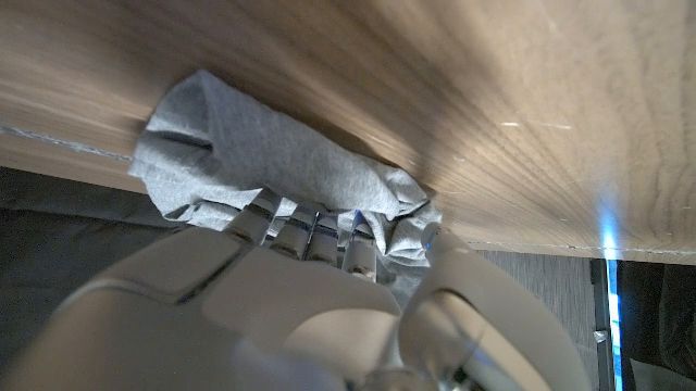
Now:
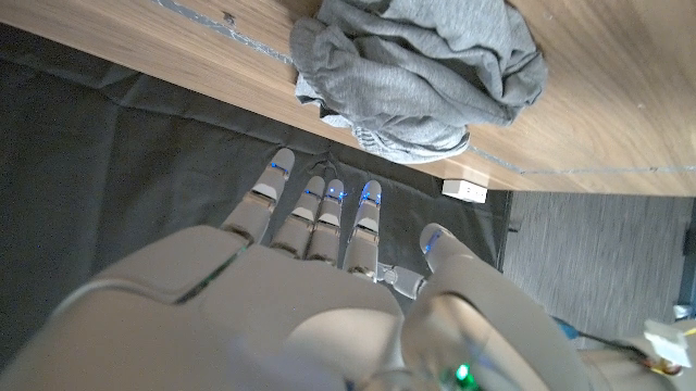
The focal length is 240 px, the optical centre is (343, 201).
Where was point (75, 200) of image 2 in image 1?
out of view
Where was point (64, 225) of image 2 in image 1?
out of view
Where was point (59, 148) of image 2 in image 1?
out of view
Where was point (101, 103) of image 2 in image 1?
out of view
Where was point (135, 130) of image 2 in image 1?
out of view
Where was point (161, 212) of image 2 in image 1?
out of view
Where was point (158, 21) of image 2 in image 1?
out of view
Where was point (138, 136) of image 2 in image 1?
out of view
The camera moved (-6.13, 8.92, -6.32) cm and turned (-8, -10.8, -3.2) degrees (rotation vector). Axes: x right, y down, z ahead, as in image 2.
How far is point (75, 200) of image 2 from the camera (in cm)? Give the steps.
Same point in image 1: out of view, so can't triangulate
Estimated depth ~ 39.3 cm
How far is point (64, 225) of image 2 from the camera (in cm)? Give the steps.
Same point in image 1: out of view, so can't triangulate
Estimated depth ~ 38.8 cm
